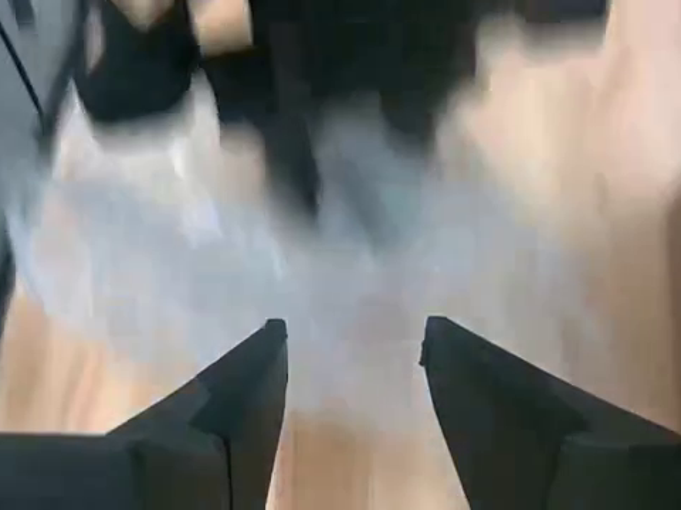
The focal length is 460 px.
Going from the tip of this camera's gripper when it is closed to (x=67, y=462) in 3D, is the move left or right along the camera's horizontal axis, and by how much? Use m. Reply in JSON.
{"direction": "left", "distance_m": 0.025}

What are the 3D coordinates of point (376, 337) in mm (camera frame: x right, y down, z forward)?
(23, 54, 302)

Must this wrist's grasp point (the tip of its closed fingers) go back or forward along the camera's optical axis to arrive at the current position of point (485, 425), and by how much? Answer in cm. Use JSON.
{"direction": "back", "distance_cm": 3.1}

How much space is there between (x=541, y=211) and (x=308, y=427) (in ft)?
0.716

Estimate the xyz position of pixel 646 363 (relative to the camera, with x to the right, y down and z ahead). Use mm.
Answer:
(193, 69, 300)

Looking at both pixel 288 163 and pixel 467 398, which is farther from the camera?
pixel 288 163

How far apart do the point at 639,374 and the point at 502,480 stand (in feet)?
0.913

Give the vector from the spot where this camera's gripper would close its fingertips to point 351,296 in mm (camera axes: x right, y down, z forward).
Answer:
(2, 9, 201)

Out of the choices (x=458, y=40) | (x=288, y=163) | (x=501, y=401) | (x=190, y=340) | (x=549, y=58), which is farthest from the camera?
(x=549, y=58)

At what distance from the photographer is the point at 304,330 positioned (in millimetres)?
302

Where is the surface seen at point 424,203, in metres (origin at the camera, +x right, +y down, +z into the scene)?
(0.060, -0.037, 0.335)

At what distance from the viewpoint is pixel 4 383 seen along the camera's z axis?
0.931 feet

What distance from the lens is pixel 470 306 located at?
31.0 centimetres

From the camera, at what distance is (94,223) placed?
32.5 centimetres

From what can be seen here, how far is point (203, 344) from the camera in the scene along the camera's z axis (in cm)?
29.7

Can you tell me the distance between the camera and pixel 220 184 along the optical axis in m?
0.337

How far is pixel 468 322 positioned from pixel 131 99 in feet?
0.772

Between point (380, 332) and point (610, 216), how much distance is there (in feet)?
0.605

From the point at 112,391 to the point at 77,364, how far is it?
0.102 feet

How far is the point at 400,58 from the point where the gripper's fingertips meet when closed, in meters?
0.122

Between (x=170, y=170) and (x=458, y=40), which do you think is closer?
(x=458, y=40)

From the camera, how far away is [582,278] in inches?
12.53

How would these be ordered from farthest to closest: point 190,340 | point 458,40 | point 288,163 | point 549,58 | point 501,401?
point 549,58 > point 190,340 > point 288,163 > point 458,40 > point 501,401

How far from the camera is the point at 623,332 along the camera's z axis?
306mm

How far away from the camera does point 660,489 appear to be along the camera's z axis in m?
0.046

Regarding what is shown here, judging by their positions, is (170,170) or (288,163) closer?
(288,163)

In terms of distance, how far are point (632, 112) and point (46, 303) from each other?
0.453 m
